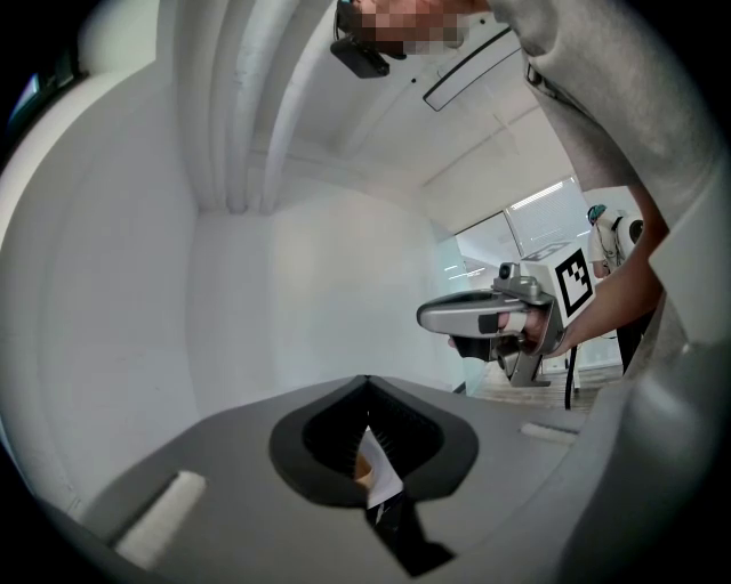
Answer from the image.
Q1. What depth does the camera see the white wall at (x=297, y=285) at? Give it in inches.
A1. 42.9

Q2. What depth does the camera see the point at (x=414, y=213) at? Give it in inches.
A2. 73.9

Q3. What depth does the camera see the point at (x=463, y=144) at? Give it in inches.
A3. 56.9

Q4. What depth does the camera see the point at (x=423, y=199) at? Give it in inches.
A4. 82.0

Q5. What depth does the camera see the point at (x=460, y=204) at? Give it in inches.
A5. 87.1

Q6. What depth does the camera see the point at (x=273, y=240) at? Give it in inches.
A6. 41.5

